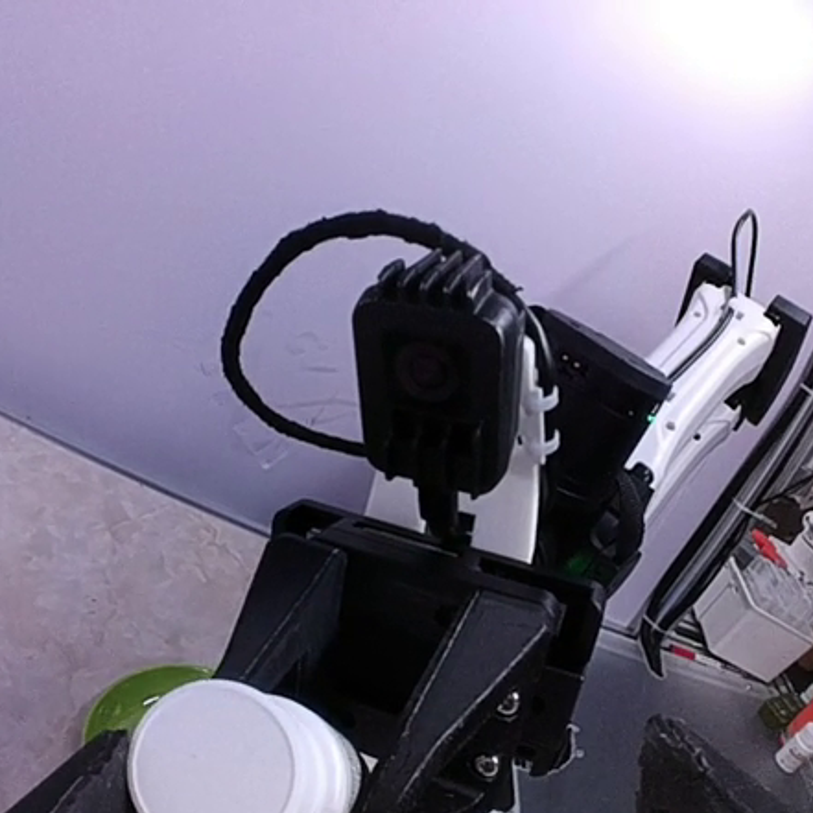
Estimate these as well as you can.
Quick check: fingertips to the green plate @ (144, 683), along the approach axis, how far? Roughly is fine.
approx. 22 centimeters
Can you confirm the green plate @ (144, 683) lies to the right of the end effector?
no
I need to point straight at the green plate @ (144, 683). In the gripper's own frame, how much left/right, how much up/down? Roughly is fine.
left 16 centimeters; down 23 centimeters
